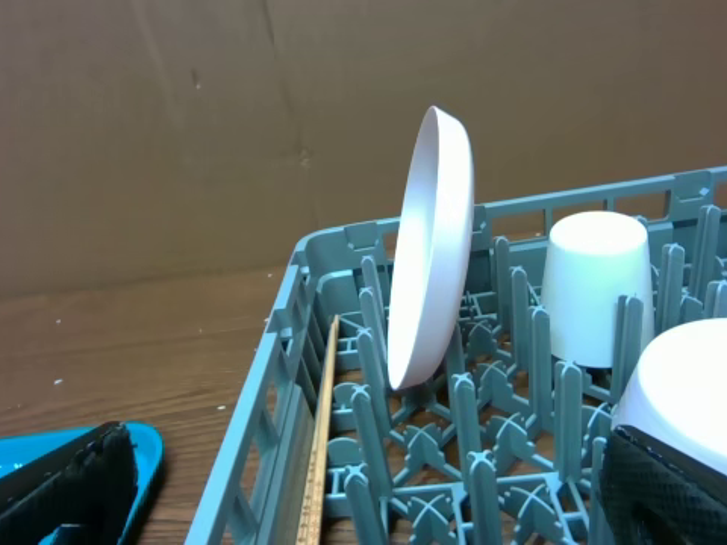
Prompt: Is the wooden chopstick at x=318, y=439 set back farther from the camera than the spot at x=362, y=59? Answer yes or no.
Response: No.

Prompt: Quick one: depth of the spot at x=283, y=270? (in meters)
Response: 0.645

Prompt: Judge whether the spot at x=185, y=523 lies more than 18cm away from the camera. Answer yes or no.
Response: Yes.

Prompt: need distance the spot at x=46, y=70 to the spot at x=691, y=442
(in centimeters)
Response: 70.3

